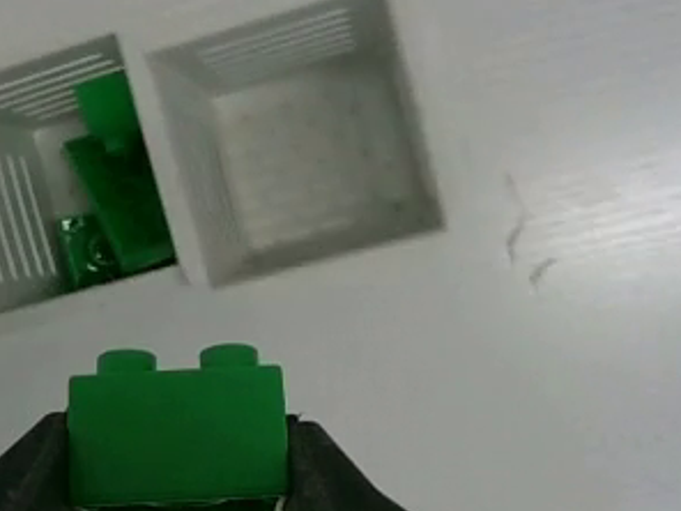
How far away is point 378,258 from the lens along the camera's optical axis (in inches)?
14.84

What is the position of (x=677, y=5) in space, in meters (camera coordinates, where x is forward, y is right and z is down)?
(0.368, 0.127, -0.094)

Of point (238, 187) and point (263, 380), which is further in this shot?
point (238, 187)

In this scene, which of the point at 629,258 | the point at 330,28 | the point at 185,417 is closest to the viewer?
the point at 185,417

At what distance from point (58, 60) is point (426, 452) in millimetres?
213

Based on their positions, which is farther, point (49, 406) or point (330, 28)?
point (49, 406)

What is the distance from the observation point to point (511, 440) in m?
0.38

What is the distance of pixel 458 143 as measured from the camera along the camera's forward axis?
374 mm

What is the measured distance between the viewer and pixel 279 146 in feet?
1.23

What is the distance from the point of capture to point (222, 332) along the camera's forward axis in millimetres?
381

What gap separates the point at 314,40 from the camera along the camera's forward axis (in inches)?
12.60

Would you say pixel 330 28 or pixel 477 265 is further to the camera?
pixel 477 265

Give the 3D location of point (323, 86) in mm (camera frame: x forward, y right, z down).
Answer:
(374, -8, -68)

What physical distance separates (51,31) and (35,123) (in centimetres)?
4.3

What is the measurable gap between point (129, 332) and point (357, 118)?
5.19 inches

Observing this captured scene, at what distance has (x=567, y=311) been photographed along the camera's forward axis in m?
0.37

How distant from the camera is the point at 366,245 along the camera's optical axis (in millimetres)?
365

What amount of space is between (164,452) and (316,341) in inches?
9.93

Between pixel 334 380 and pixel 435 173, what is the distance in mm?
131

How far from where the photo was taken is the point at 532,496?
37.7 cm

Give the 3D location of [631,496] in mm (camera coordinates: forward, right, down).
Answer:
(375, 117, 98)

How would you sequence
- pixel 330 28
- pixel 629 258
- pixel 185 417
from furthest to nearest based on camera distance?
1. pixel 629 258
2. pixel 330 28
3. pixel 185 417

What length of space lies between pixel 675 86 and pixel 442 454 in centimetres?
17.0
